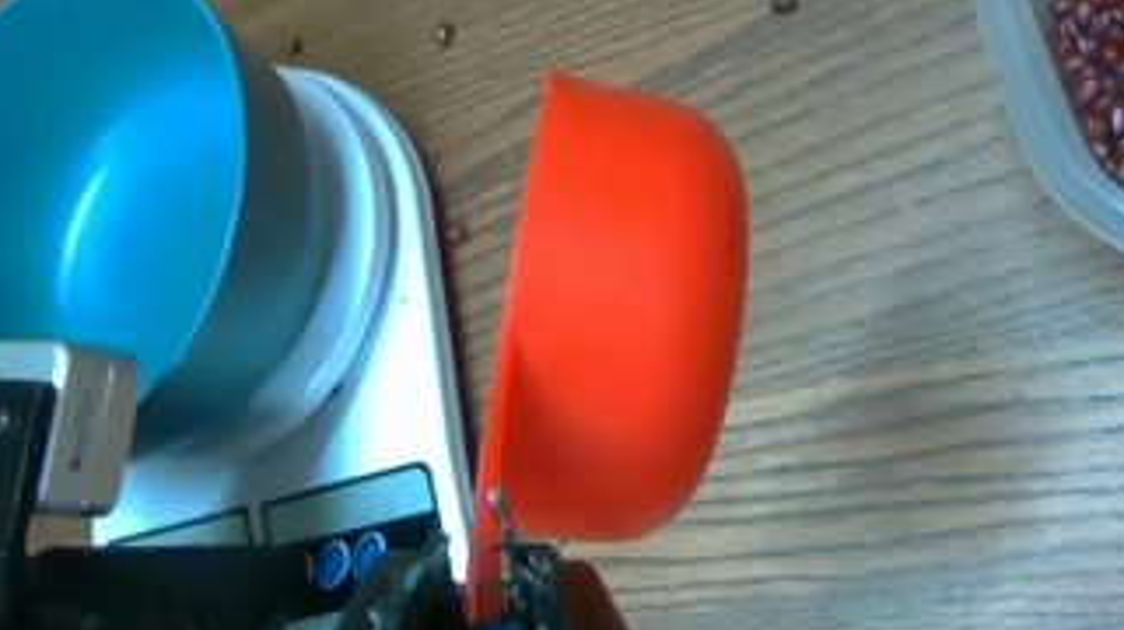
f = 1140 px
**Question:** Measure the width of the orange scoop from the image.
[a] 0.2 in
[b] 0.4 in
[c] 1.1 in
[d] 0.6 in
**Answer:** [c]

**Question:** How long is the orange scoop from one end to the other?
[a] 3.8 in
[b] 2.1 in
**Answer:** [b]

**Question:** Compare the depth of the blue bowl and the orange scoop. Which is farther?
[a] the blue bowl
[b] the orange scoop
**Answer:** [a]

